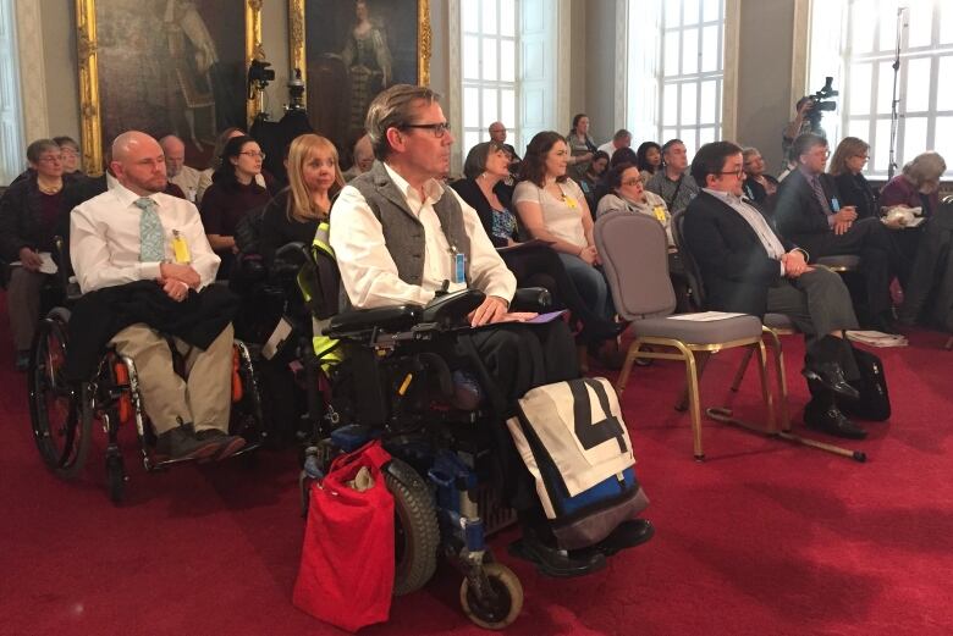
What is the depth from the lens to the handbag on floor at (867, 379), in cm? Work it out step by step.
Edges: (865, 350), (865, 421)
Physical size across the line of sight ~ 30.2 cm
Apparent size = 421 - 350 = 71 px
Focal length ~ 890 px
Distance from the camera = focal length * physical size / apparent size = 890 * 30.2 / 71 = 378.6 cm
